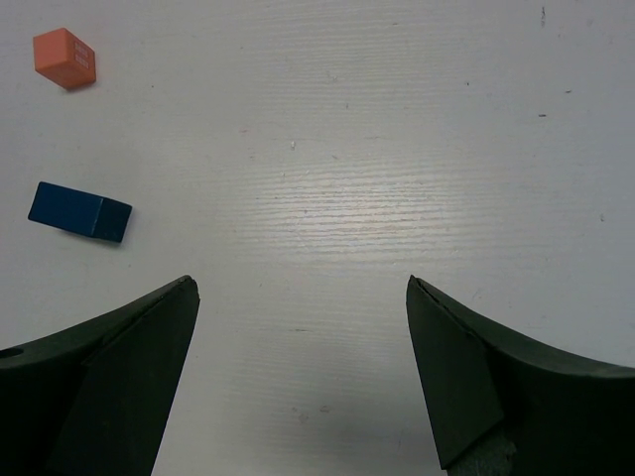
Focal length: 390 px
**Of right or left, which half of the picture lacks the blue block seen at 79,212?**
Right.

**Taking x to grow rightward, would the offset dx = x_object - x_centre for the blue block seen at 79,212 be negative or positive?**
Negative.

